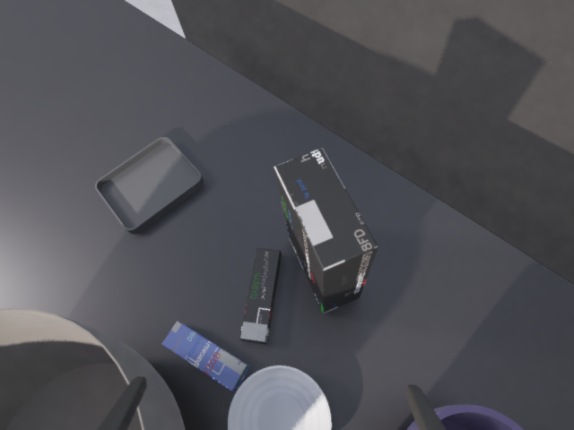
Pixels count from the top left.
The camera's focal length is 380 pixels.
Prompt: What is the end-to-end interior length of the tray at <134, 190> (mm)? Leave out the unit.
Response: 99

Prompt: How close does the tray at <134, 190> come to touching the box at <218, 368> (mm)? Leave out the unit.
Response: 119

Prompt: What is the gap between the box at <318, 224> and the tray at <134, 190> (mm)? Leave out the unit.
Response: 124

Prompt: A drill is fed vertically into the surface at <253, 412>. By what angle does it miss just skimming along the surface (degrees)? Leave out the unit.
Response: 56

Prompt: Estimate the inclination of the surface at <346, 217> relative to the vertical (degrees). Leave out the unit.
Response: 90

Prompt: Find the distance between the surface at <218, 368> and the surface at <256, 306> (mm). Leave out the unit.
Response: 63

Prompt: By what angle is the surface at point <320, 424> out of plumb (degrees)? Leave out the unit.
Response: 47

